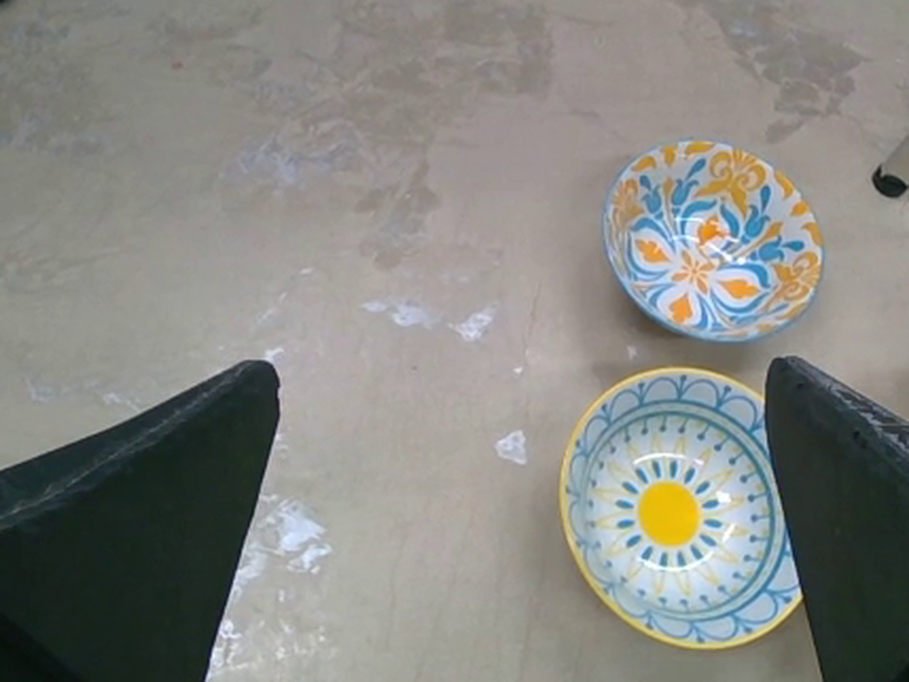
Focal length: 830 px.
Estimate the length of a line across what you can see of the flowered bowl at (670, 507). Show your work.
Physical span: about 12.0 cm
Opposite edges: (643, 373), (701, 649)
Span in pixels = sqrt((701 - 643)^2 + (649 - 373)^2) = 282 px
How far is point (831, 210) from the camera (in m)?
0.52
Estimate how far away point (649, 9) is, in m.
0.58
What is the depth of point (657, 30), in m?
0.58
